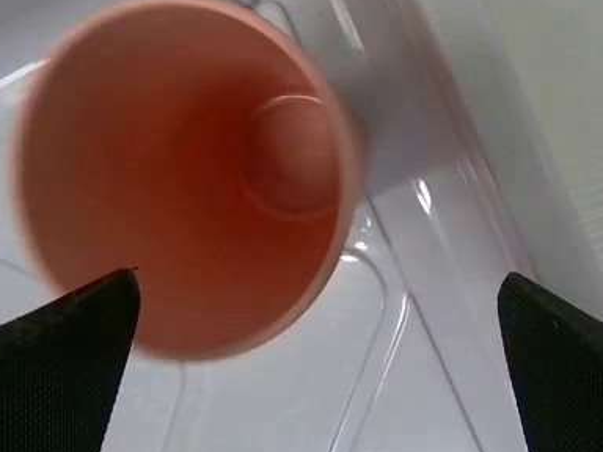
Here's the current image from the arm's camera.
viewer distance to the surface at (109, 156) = 7 inches
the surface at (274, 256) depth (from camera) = 9 inches
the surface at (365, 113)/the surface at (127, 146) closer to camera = the surface at (127, 146)
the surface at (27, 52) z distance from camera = 11 inches
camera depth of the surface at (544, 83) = 10 inches
